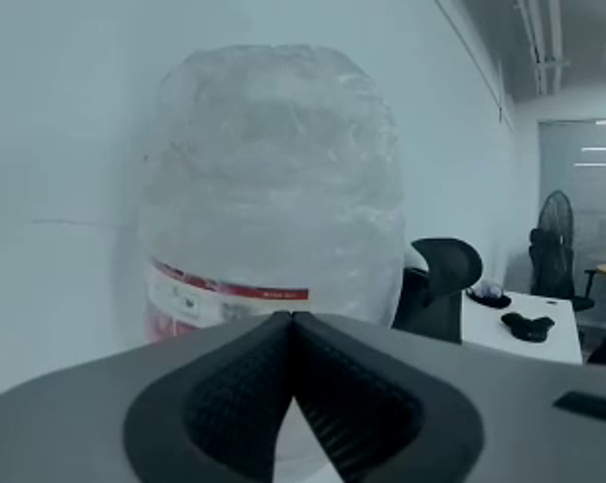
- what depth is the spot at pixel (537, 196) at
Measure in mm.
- about 3141 mm
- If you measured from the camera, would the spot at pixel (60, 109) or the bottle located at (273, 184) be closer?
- the bottle located at (273, 184)
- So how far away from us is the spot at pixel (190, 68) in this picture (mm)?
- about 180 mm
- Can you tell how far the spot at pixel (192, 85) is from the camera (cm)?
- about 17.8 cm
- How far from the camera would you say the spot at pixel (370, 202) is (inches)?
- about 9.0 in
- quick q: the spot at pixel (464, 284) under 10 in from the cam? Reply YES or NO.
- NO
